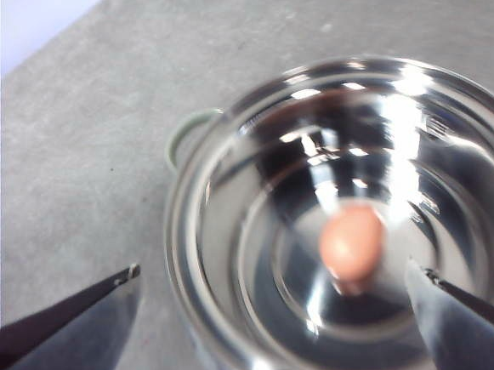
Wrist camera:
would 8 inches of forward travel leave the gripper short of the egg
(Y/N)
N

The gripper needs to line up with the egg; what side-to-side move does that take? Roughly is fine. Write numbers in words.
two inches to the right

